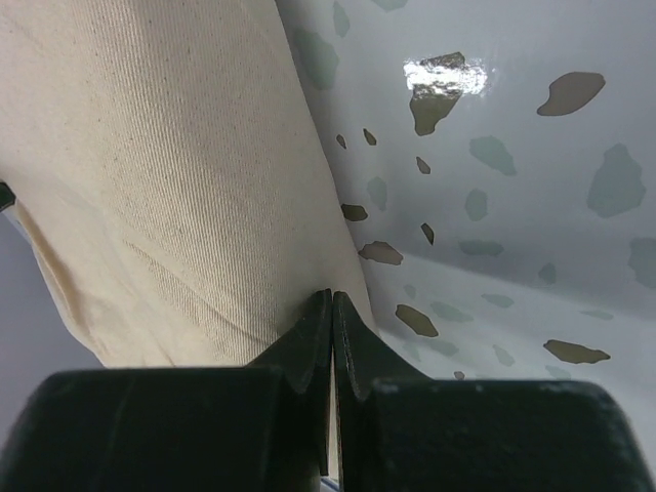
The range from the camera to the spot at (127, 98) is 92 mm.
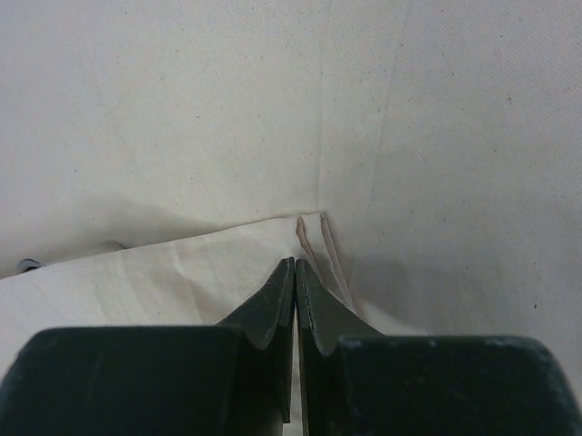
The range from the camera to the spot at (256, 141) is 144 mm.
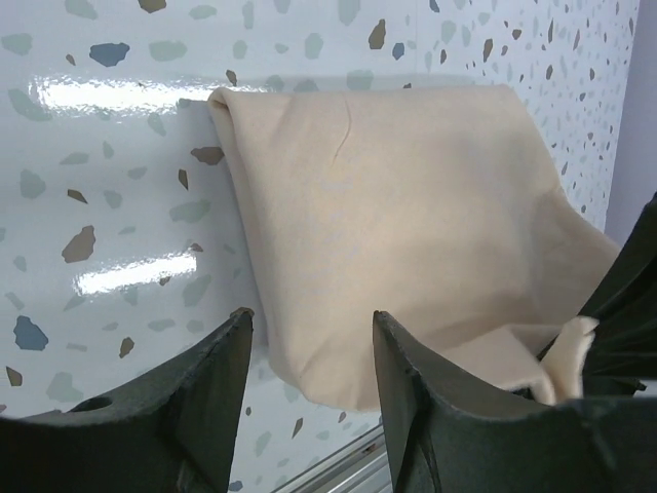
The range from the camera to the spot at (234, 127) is 222 mm.
